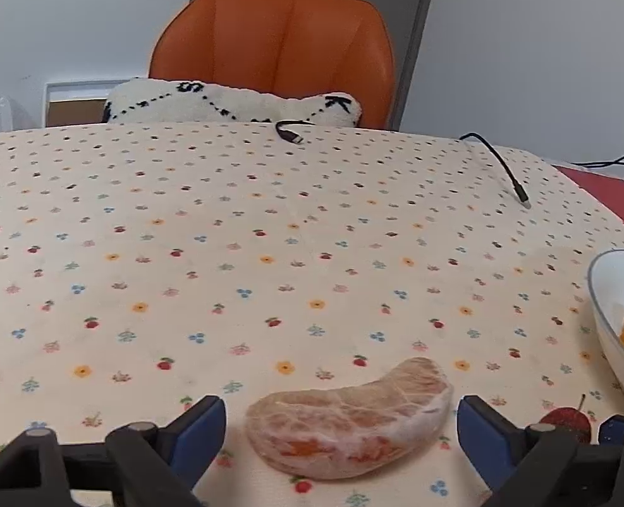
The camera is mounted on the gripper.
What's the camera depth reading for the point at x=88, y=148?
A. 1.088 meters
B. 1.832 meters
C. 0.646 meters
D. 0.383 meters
D
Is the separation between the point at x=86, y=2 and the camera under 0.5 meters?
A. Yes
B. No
B
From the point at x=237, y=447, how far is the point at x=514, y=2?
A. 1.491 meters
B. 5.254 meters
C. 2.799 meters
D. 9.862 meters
A
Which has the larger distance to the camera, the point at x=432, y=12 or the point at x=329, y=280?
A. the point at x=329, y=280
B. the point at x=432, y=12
B
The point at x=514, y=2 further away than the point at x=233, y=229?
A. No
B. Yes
B
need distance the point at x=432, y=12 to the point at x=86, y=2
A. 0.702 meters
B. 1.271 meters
B
